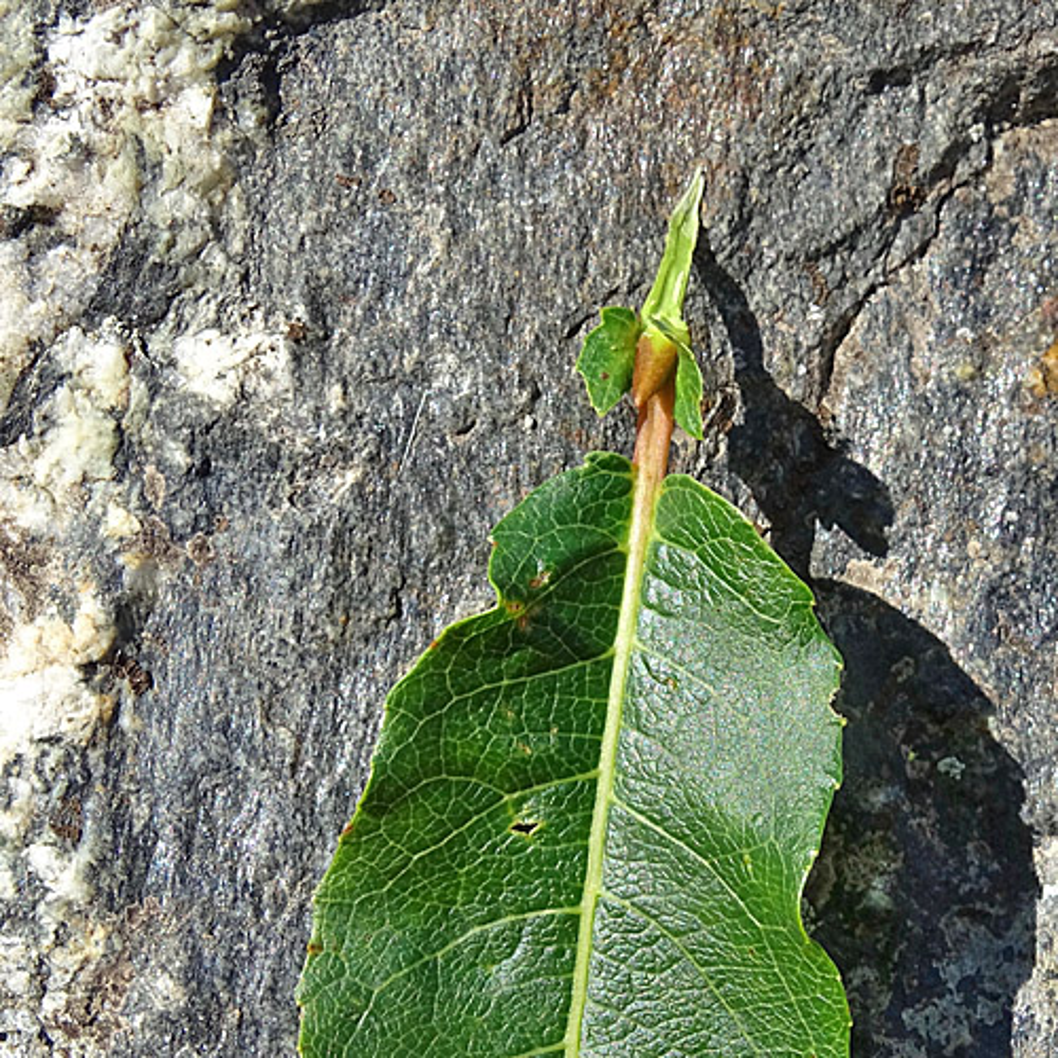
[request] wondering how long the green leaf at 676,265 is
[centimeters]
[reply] 1.3
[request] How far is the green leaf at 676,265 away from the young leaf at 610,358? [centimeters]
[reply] 0.9
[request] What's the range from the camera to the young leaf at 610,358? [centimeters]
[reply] 15.9
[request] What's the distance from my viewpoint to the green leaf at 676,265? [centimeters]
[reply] 16.1
